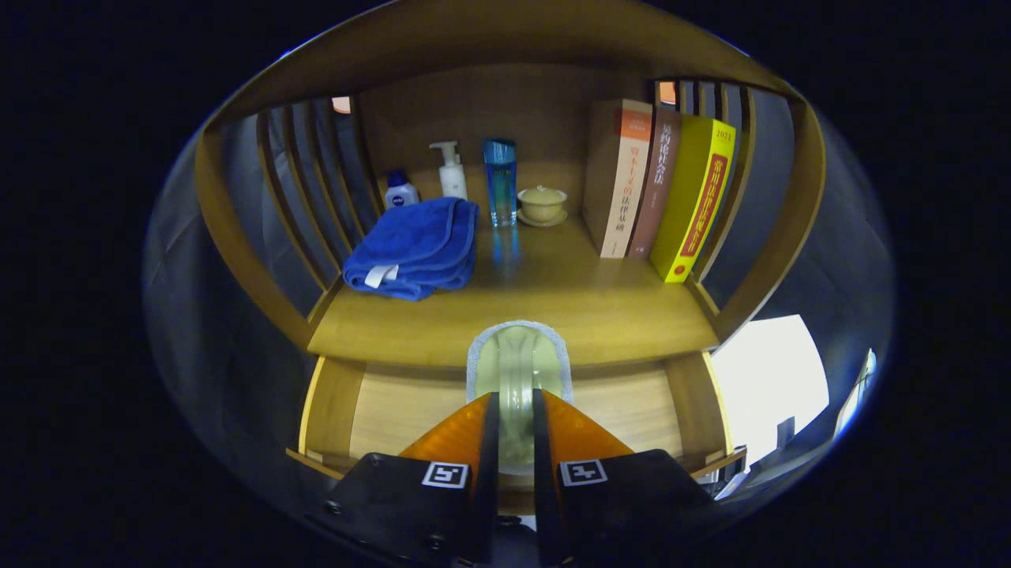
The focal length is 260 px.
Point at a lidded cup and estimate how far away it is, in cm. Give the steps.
Location: (542, 204)
Opposite edges: (520, 206), (564, 206)
Span in pixels = 564 − 520 = 44 px
Physical span ≈ 7.2 cm
Depth = focal length × physical span ÷ span in pixels = 260 × 7.2 ÷ 44 = 42.5 cm
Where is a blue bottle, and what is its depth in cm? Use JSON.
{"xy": [500, 181], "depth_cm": 38.8}
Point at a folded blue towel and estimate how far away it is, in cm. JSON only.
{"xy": [415, 246], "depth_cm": 31.0}
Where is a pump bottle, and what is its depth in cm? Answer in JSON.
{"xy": [452, 169], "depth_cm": 38.3}
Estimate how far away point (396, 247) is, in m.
0.312
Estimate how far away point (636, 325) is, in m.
0.280
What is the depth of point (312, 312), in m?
0.283
